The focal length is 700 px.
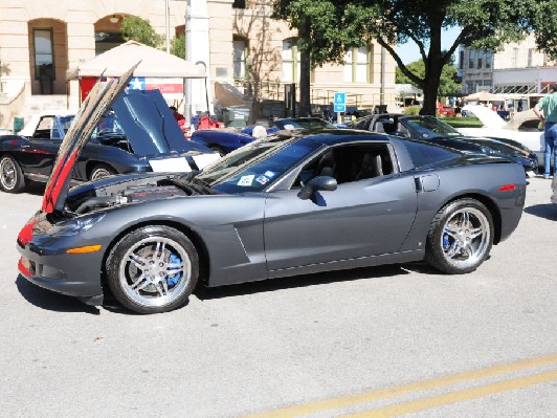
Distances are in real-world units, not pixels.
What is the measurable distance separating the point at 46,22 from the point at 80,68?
50.0ft

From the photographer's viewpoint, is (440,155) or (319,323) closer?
(319,323)

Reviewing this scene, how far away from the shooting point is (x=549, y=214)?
9.44m

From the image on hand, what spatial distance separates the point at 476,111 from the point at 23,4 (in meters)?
22.4

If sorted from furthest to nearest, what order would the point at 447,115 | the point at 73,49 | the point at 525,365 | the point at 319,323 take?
the point at 447,115
the point at 73,49
the point at 319,323
the point at 525,365

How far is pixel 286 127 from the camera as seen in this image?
48.2ft

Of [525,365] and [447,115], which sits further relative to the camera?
[447,115]

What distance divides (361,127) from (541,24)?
9194mm

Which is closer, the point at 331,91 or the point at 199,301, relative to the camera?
the point at 199,301

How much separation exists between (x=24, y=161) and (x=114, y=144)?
5.67 feet

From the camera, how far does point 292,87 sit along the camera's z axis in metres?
30.6

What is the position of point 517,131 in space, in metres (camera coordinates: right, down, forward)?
(4.85, -1.57, 14.19)

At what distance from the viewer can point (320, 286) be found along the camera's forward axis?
19.6 feet

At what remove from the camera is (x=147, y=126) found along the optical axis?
1025 cm

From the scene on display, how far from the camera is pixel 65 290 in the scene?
508 cm

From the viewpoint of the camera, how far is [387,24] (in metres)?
21.0

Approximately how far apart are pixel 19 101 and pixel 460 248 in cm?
2575

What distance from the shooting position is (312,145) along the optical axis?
5993 millimetres

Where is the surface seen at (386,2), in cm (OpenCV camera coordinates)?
(321, -610, 2076)

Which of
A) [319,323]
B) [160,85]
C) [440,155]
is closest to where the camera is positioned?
[319,323]

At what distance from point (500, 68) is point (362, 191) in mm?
76833

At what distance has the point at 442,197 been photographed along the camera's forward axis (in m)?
6.08

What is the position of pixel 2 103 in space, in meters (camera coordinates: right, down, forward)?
(-10.57, -4.05, 27.07)
